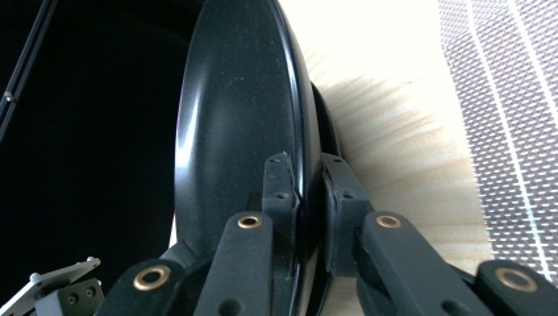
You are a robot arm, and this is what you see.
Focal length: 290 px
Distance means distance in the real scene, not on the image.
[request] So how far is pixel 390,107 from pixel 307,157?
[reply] approx. 0.085 m
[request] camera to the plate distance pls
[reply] approx. 0.195 m
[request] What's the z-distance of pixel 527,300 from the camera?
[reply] approx. 0.048 m
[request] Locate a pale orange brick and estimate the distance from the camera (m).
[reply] no pale orange brick in this image
